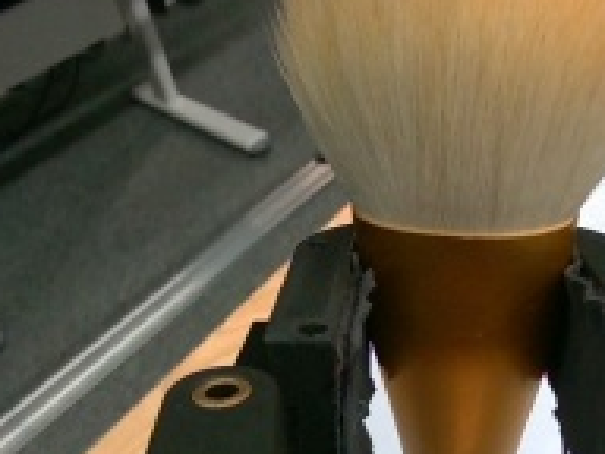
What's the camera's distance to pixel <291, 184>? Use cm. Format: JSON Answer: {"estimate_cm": 164.0}
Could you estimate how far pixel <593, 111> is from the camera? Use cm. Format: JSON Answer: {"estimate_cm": 7.4}
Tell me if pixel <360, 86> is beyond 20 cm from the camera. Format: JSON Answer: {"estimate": false}
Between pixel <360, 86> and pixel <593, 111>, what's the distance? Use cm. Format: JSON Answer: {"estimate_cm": 2.7}
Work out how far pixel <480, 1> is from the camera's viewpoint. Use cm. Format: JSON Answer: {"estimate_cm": 7.0}
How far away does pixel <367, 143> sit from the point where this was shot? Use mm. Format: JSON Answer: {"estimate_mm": 83}
